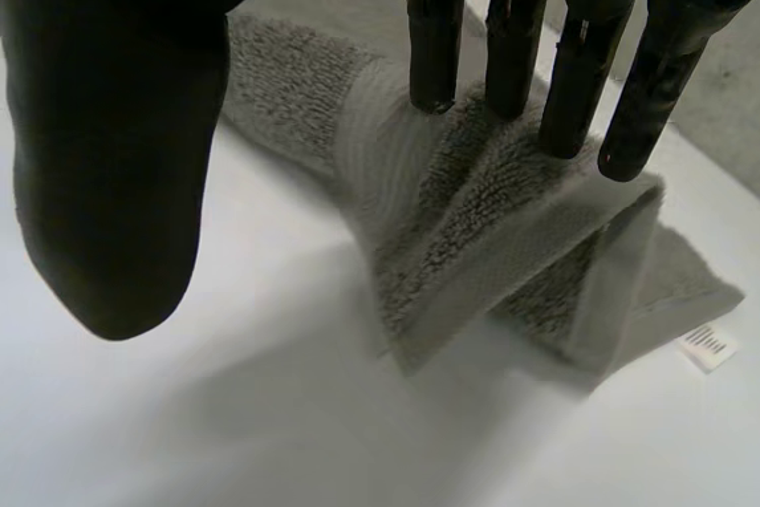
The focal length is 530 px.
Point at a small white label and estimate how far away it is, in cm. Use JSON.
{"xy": [708, 344], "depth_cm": 28.7}
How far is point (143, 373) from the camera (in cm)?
14.3
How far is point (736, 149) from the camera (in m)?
0.587
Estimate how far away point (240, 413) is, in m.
0.148
